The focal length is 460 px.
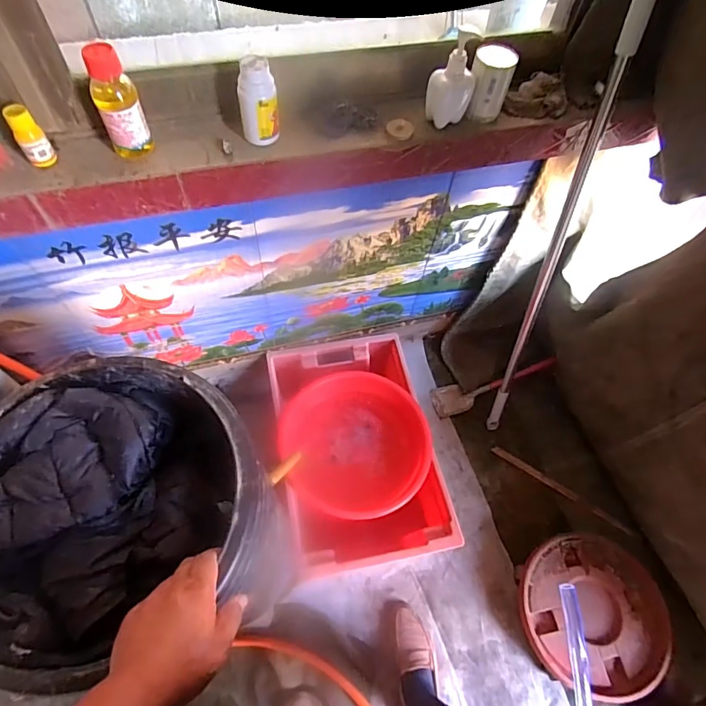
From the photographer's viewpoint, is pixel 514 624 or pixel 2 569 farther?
pixel 514 624

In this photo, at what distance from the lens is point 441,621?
1.12 m

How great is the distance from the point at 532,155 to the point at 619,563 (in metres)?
0.98

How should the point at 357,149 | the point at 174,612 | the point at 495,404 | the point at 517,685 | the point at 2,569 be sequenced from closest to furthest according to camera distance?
1. the point at 174,612
2. the point at 2,569
3. the point at 357,149
4. the point at 517,685
5. the point at 495,404

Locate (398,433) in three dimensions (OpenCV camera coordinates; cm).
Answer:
(12.4, 21.6, 122.8)

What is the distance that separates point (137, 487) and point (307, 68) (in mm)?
624

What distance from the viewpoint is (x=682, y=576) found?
1061 millimetres

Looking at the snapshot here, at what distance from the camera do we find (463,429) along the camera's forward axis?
4.508ft

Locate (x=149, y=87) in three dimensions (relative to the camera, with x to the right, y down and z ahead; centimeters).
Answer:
(-28.6, -37.3, 63.9)

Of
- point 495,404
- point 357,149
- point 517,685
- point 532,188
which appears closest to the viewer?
point 357,149

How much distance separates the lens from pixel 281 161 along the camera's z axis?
0.70 m

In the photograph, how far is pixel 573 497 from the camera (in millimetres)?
1213

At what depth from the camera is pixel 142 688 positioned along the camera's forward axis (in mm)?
340

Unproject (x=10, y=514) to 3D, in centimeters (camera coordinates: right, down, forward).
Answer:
(-33.9, 15.9, 45.0)

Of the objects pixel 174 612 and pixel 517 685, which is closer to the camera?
pixel 174 612

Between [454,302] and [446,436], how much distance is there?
1.285 ft

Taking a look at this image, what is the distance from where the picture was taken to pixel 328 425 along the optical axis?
3.912ft

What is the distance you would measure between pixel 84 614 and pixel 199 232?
0.61 metres

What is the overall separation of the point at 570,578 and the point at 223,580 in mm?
984

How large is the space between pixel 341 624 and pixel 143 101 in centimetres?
115.6

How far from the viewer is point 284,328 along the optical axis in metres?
1.16

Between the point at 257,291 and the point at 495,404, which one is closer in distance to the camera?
the point at 257,291

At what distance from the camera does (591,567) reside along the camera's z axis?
44.13 inches
